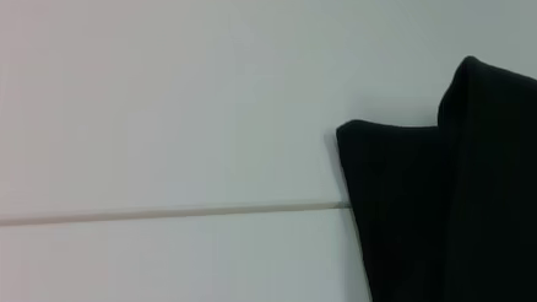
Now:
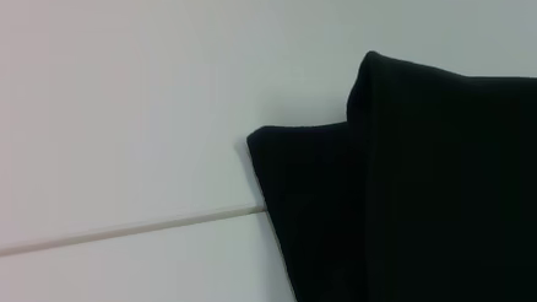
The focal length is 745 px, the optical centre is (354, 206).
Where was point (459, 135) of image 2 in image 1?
out of view
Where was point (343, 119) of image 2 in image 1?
[433, 123]
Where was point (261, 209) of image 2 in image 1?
[345, 205]
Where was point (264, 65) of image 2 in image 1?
[355, 67]
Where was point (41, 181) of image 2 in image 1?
[133, 153]
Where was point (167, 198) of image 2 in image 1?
[252, 182]
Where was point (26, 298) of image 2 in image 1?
[109, 261]
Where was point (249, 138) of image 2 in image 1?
[338, 130]
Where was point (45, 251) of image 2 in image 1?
[132, 219]
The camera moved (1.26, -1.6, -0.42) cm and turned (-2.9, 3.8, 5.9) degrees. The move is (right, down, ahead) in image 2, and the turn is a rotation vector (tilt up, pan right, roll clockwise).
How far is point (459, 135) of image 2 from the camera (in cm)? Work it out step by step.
In image 1: out of view, so can't triangulate
Depth ≈ 31.5 cm
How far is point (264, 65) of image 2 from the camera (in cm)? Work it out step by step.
In image 1: (355, 67)
Lens distortion: small
With the camera's turn undone = (355, 67) rotated by (2.9, -3.8, -5.9) degrees = (289, 30)
Shift in y = 30 - 65 = -35 px
Pixels from centre = 30 - 206 = -176 px
Depth = (focal length * move down - pixels from centre * move ahead) / shift = (745 * (-1.6) - (-176) * (-0.42)) / (-35) = (-1192 - 73.92) / (-35) = -1265.92 / (-35) = 36.2 cm
